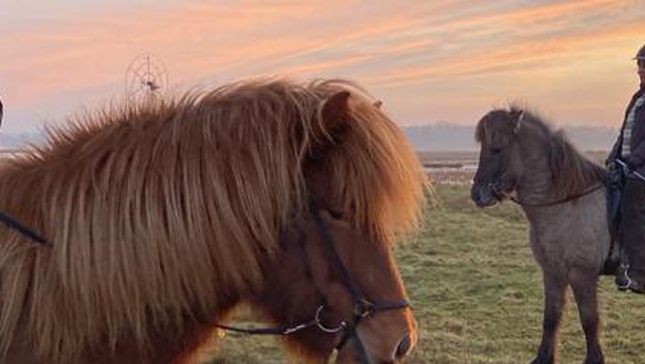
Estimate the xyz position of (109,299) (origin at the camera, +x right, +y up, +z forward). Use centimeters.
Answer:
(-60, -33, 220)

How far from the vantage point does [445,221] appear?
19993 mm

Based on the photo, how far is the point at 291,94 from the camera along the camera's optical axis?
2.27 meters

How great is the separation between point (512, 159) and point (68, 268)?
630 centimetres

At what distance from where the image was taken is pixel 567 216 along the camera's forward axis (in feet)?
24.9

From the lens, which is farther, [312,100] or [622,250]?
[622,250]

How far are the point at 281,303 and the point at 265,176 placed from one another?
1.27ft

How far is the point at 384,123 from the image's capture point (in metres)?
2.24

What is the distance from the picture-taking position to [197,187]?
2.19m

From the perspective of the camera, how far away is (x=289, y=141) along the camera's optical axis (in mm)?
2182

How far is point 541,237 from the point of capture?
25.3 ft

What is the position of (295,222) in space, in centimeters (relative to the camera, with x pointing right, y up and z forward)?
(-7, -12, 219)

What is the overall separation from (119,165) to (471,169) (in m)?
73.2

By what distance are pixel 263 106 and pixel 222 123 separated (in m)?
0.13

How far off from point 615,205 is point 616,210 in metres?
0.06

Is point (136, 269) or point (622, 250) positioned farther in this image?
point (622, 250)

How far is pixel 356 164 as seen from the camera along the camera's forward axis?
84.8 inches

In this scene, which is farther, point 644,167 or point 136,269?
point 644,167

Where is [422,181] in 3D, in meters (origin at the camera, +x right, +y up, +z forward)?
(0.32, 0.00, 2.33)

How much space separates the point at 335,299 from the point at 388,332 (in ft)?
0.60

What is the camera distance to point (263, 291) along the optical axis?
226 centimetres
